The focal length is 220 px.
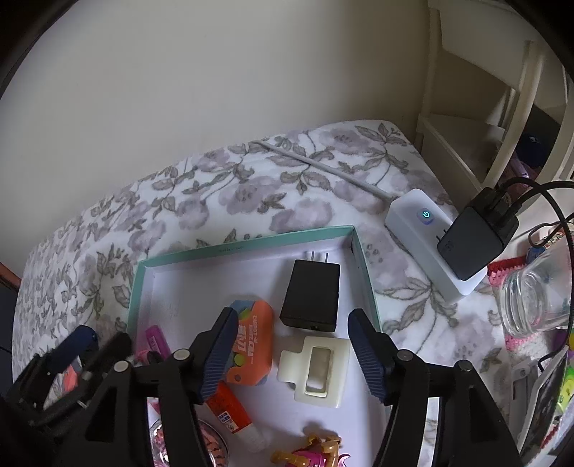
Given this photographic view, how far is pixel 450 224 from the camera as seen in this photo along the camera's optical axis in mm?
170

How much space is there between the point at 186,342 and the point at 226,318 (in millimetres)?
123

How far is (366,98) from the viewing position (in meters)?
0.297

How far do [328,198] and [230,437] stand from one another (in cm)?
25.8

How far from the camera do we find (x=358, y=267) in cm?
18.9

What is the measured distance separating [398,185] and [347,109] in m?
0.185

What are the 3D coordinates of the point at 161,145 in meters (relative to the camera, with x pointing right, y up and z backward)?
(-0.230, 0.191, -0.310)

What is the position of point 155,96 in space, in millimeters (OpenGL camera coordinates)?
(-218, 252, -237)

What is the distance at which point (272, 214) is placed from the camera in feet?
0.787

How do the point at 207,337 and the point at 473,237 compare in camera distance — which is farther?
the point at 473,237

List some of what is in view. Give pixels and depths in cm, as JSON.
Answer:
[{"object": "cream clip", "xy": [316, 369], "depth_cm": 13.8}, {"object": "white power strip", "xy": [426, 244], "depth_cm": 16.8}, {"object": "teal-rimmed tray", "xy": [366, 273], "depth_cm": 16.5}, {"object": "black charger", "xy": [310, 295], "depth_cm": 16.2}]

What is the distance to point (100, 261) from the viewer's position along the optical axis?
10.08 inches

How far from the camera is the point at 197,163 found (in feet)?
1.035

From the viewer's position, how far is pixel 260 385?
0.515 feet

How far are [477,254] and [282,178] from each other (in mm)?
227

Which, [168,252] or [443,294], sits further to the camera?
[168,252]

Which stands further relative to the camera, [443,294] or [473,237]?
[443,294]

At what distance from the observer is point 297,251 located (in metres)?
0.208
